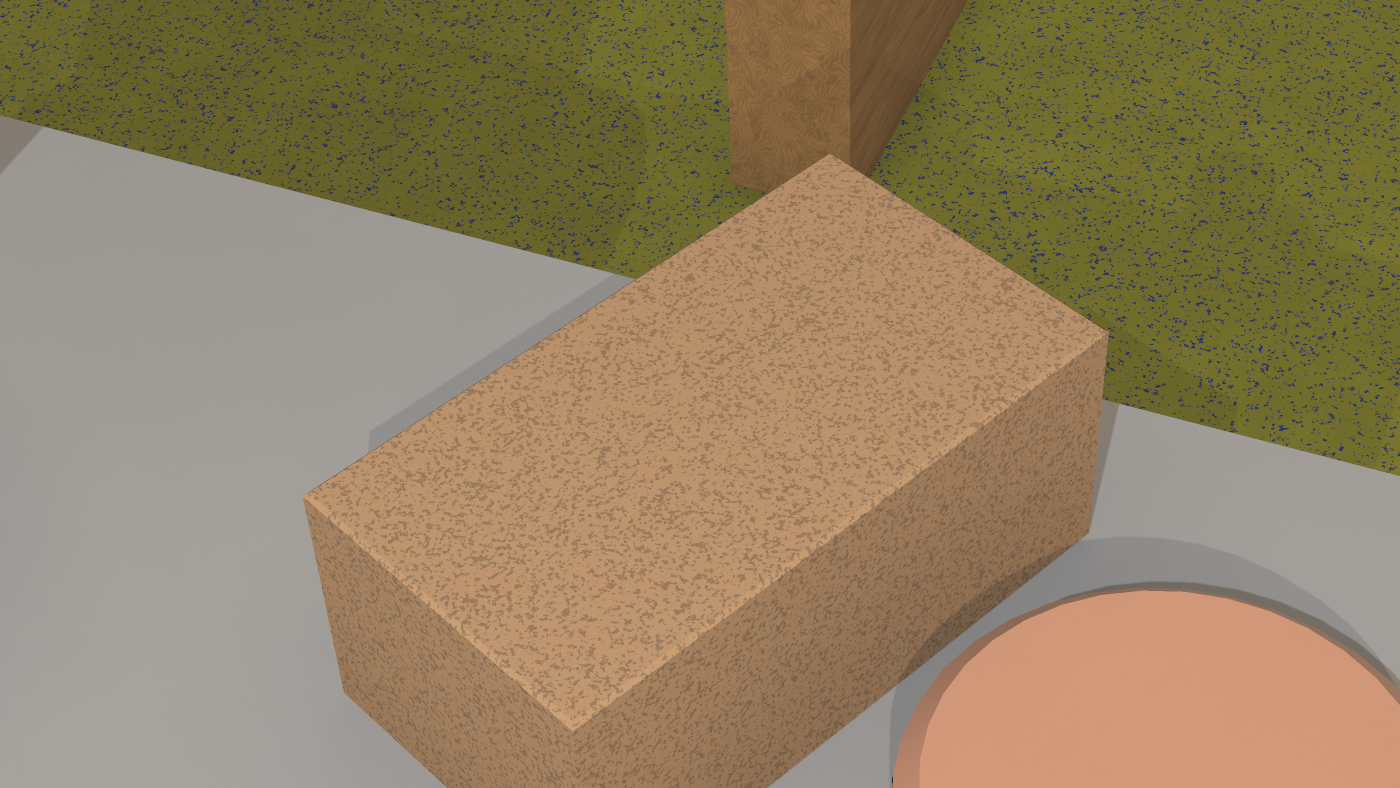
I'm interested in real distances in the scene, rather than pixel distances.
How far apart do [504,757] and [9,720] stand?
9.8 centimetres

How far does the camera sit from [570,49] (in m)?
1.974

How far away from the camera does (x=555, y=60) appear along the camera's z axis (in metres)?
1.966

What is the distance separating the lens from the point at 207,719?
0.460 metres

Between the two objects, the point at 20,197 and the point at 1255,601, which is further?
the point at 20,197

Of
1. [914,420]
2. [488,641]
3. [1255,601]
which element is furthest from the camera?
[1255,601]

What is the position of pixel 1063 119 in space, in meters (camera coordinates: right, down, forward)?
(0.257, -0.194, 1.897)

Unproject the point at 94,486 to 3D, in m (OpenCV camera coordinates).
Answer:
(-0.113, 0.017, 0.499)

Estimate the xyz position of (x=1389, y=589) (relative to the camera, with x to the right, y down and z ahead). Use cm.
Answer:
(12.1, 3.4, 47.1)

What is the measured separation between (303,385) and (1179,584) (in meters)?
0.170

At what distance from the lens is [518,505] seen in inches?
16.61

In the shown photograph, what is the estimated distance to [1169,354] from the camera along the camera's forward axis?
1728 millimetres

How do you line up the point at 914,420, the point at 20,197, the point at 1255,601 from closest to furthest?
the point at 914,420 → the point at 1255,601 → the point at 20,197

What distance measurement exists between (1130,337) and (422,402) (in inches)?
50.13

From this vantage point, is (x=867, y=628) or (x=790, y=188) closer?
(x=867, y=628)

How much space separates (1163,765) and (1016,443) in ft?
0.213

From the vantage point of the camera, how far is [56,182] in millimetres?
561

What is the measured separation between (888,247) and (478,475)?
0.085 m

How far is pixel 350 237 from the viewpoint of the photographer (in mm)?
546

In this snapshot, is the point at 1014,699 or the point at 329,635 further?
the point at 329,635

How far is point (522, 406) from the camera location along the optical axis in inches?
17.22

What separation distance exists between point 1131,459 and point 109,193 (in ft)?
0.719

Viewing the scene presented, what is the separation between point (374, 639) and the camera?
436 millimetres
